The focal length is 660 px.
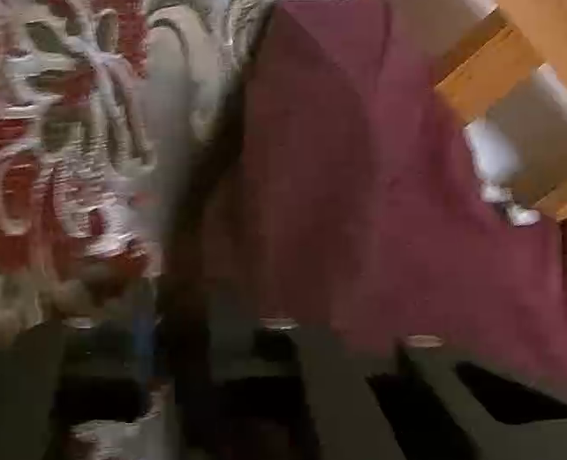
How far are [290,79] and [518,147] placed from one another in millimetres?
319

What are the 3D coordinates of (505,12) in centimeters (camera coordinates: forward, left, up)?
(38.4, -14.2, 13.0)

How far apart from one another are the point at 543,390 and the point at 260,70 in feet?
0.621

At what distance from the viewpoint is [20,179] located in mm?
144

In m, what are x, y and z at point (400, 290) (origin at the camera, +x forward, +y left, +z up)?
(0.289, -0.051, -0.027)

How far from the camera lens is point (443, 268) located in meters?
0.326

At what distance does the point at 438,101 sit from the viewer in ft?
1.302

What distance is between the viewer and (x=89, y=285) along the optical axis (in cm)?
17.2

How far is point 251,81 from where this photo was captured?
248 millimetres

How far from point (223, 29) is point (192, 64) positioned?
31mm

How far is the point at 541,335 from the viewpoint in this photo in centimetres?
36.9

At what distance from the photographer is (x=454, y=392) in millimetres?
86

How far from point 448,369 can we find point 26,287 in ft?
0.317

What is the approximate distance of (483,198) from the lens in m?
0.421

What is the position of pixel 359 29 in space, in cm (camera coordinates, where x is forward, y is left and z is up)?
(31.0, -3.8, 9.5)

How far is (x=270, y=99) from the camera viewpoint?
23.9 centimetres
